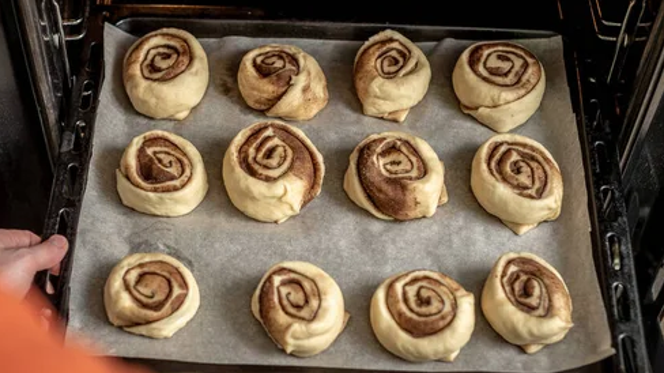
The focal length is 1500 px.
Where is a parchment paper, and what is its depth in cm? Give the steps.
Pixel: (329, 222)
Edge pixels: (80, 214), (587, 226)
Size in pixels = sqrt((587 - 80)^2 + (226 - 214)^2) = 507 px
Real size: about 38.9 cm
Depth = focal length * real size / size in pixels = 1500 * 38.9 / 507 = 115.1 cm
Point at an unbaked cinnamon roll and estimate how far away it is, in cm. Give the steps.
Pixel: (422, 316)
Edge pixels: (372, 305), (472, 326)
Size in pixels = sqrt((472 - 372)^2 + (326 - 305)^2) = 102 px
Real size: about 7.5 cm
Depth = focal length * real size / size in pixels = 1500 * 7.5 / 102 = 110.3 cm
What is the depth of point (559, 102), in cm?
121.5
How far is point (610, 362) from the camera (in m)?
1.076
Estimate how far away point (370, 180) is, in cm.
115.7
